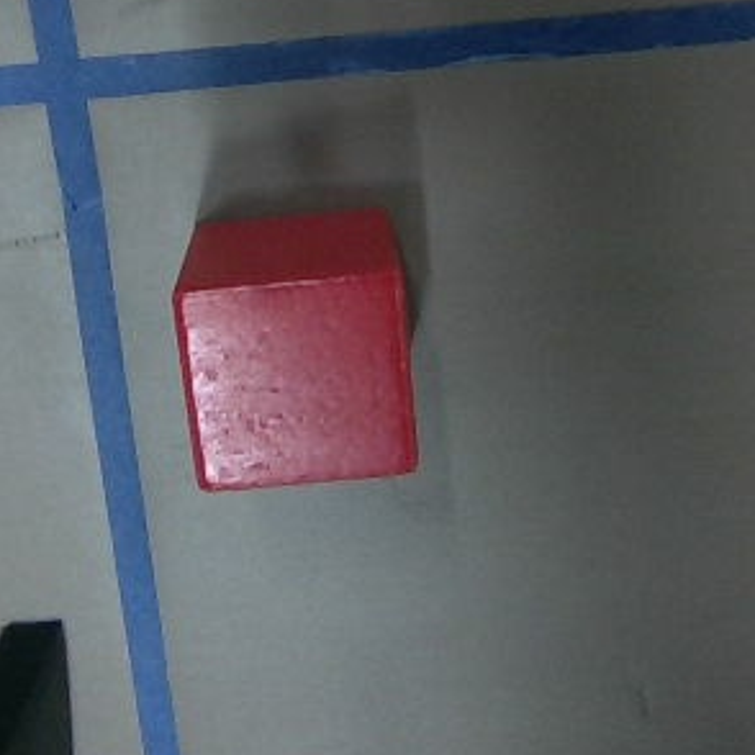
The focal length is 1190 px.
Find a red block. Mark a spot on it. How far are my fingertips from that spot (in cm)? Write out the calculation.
Where the fingertips would meet: pixel (422, 638), depth ≈ 16.0 cm
Red block: pixel (291, 304), depth ≈ 22.0 cm
Forward = object depth - fingertip depth = 22.0 - 16.0 = 6.0 cm
Right of the fingertips ≈ -2.0 cm
Down from the fingertips ≈ -4.0 cm
Total distance = √(forward² + right² + down²) = √(6.0² + (-2.0)² + (-4.0)²) = 7.5 cm
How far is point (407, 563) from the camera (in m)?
0.296
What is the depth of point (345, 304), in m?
0.221
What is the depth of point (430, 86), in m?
0.258
